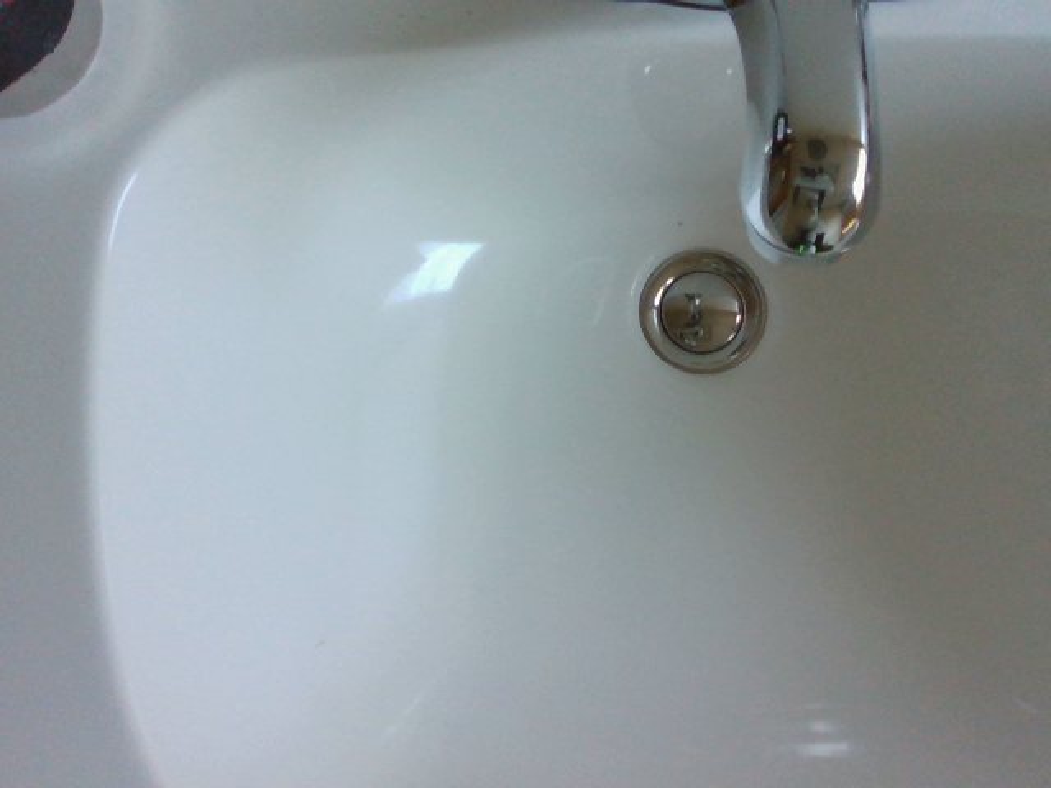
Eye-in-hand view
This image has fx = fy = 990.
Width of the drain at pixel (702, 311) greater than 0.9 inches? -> Yep
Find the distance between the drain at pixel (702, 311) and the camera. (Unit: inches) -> 17.2
